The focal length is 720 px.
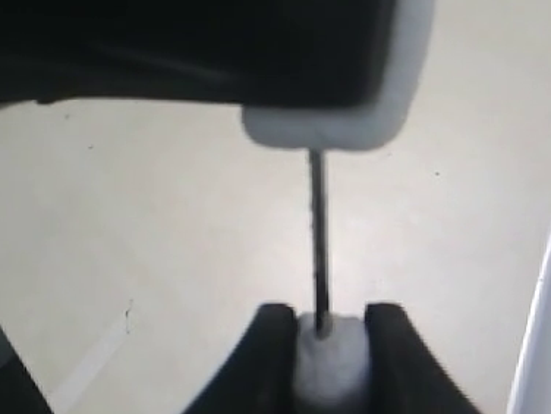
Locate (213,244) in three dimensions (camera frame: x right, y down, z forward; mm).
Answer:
(-39, 23, 461)

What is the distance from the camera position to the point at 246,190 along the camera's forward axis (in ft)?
1.539

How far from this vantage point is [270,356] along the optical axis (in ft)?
0.321

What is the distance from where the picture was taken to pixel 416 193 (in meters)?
0.395

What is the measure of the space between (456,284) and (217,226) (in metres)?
0.170

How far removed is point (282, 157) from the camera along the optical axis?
18.33 inches

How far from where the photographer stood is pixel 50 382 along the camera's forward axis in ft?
1.560

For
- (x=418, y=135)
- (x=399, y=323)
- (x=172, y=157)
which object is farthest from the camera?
(x=172, y=157)

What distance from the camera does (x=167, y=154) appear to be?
53.3 cm

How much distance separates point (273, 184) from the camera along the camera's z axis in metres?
0.458

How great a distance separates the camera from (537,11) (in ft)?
1.349

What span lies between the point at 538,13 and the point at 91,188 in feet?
1.126

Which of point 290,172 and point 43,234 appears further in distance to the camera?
point 43,234

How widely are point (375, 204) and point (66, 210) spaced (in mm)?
265

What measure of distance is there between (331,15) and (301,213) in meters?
0.355

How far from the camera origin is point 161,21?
0.077 m

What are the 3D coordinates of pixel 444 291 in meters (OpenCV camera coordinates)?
(0.084, 0.042, 0.356)

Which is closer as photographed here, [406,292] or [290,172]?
[406,292]

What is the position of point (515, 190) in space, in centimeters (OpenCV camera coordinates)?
(12.2, -0.8, 36.2)

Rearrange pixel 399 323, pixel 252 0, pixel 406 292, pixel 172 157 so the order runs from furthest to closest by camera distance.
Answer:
pixel 172 157 > pixel 406 292 > pixel 399 323 > pixel 252 0

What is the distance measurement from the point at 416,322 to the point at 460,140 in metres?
0.107

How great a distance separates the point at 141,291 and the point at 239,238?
7.5 centimetres

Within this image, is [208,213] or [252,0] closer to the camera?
[252,0]
